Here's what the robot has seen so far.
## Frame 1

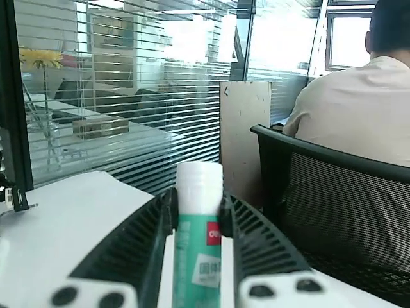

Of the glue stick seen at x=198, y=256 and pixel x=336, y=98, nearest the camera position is the glue stick seen at x=198, y=256.
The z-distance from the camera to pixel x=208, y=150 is 127.8cm.
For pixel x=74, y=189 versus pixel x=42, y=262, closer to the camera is pixel x=42, y=262.
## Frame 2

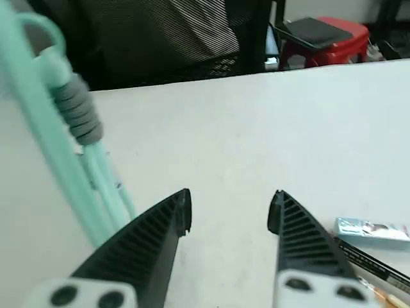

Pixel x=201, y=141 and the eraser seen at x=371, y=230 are 20.7cm apart.
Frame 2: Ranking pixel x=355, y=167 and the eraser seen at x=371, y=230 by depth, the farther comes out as pixel x=355, y=167.
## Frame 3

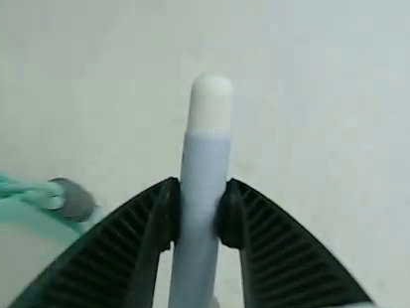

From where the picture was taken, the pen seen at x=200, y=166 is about 13.4cm away.
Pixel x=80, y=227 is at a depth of 35.4cm.
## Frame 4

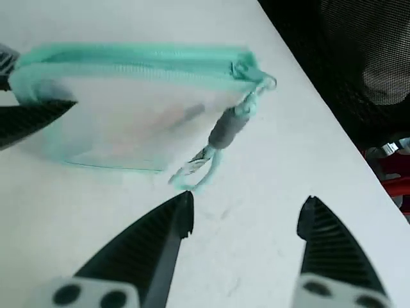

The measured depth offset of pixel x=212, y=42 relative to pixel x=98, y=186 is 13.2cm.
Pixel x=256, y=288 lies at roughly 36.8cm from the camera.
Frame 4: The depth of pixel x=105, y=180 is 33.3cm.
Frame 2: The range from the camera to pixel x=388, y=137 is 33.6cm.
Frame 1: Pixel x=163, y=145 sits 106.9cm from the camera.
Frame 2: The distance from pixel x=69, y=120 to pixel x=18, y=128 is 36.5cm.
